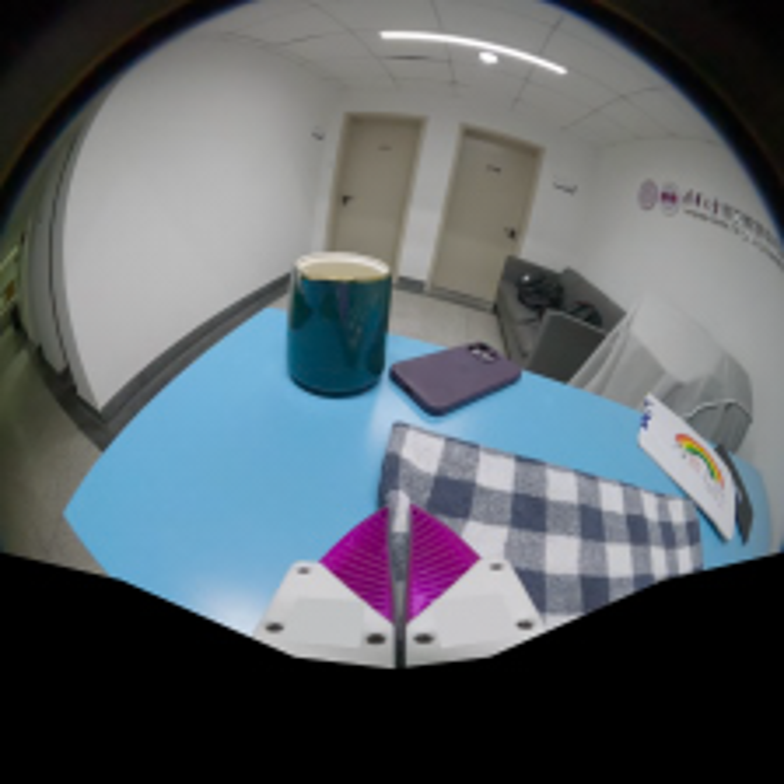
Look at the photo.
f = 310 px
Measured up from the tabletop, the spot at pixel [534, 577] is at 1.5 centimeters.
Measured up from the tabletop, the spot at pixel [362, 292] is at 10.4 centimeters.
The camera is 19.0 centimeters above the tabletop.
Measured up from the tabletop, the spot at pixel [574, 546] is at 1.5 centimeters.
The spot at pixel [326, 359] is 4.2 centimeters above the tabletop.
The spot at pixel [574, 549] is 1.5 centimeters above the tabletop.
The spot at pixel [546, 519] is 1.5 centimeters above the tabletop.
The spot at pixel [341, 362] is 4.0 centimeters above the tabletop.
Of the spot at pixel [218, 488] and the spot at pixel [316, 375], the spot at pixel [218, 488] is lower.
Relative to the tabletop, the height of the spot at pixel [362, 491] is 0.0 centimeters.
